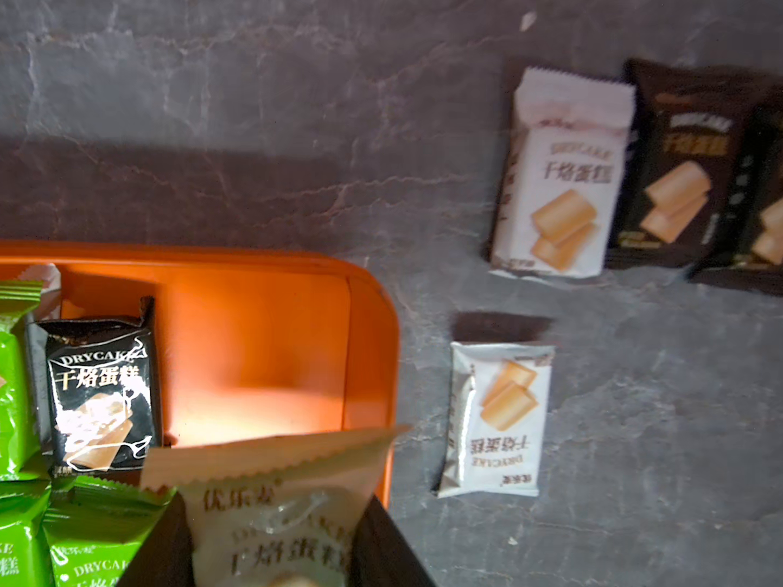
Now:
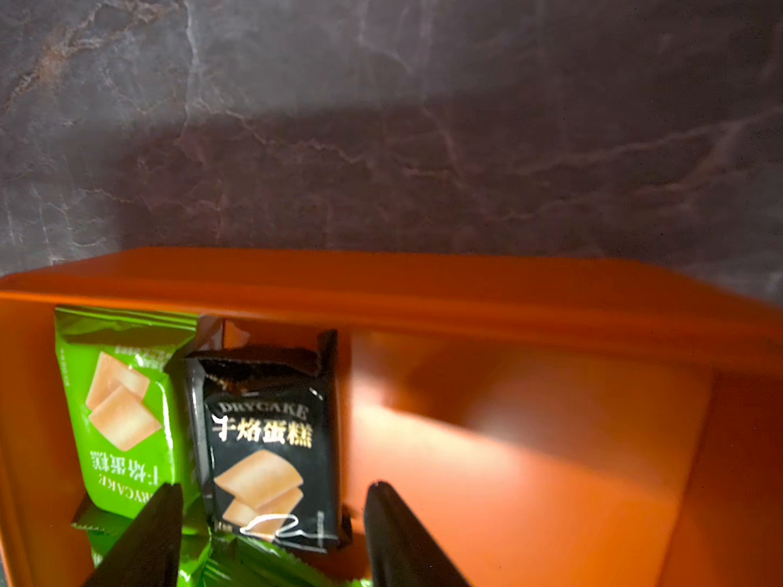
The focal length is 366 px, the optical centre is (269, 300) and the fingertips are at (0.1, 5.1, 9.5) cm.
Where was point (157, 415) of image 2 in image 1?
[2, 373]
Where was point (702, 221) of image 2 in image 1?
[337, 232]
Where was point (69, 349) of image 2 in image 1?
out of view
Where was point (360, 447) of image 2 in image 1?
[176, 388]
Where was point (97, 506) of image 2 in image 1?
out of view
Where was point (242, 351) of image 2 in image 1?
[79, 319]
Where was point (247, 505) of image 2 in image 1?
[86, 440]
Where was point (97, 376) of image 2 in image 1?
out of view
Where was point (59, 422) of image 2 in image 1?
out of view
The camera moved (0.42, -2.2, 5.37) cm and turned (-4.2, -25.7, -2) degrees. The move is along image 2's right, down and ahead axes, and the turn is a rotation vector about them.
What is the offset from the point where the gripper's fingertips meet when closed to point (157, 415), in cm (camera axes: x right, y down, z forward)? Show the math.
Match in image 1: (2, 373)
Lens distortion: small
With the camera's turn undone = (2, 373) rotated by (4.2, 25.7, 2) degrees = (202, 330)
Parallax in y = 330 - 415 = -85 px
Pixels from centre = 330 - 300 = 30 px
Depth = (focal length · move down - pixels from centre · move ahead) / parallax = (366 · (-2.2) - 30 · 5.37) / (-85) = (-805.2 - 161.1) / (-85) = -966.3 / (-85) = 11.4 cm
Right of the camera ≈ -3.5 cm
Down from the camera ≈ 3.3 cm
From the fingertips = (right, down, depth) - fingertips = (-3.5, 3.3, 11.4) - (0.1, 5.1, 9.5) = (-3.6, -1.8, 1.9) cm
Between the fingers? no
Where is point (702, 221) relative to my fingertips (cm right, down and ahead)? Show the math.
Match in image 1: (337, 232)
Lens distortion: small
With the camera's turn undone = (337, 232) rotated by (4.2, 25.7, 2) degrees = (545, 191)
Parallax in x = 545 - 702 = -157 px
Pixels from centre = 545 - 269 = 276 px
Depth = (focal length · move right - pixels from centre · move ahead) / parallax = (366 · 0.42 - 276 · 5.37) / (-157) = (153.72 - 1482.12) / (-157) = -1328.4 / (-157) = 8.5 cm
Right of the camera ≈ 10.1 cm
Down from the camera ≈ -1.7 cm
From the fingertips = (right, down, depth) - fingertips = (10.1, -1.7, 8.5) - (0.1, 5.1, 9.5) = (10.0, -6.8, -1.0) cm
Between the fingers? no
